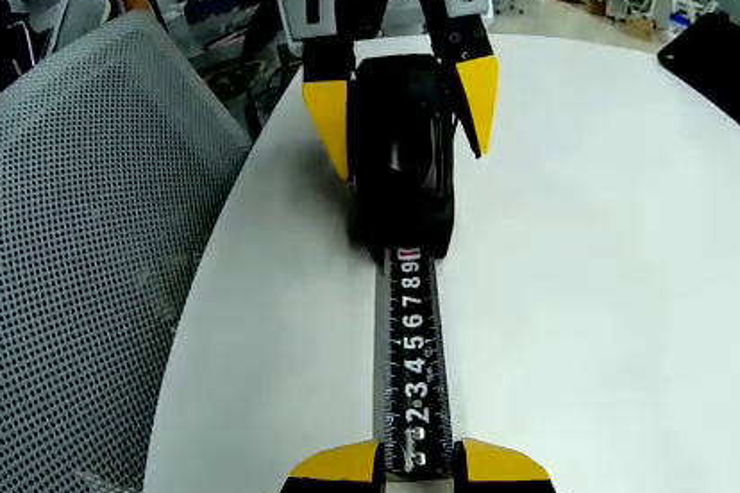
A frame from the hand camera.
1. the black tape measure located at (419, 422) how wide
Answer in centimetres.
2.0
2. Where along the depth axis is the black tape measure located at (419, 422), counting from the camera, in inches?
4.7
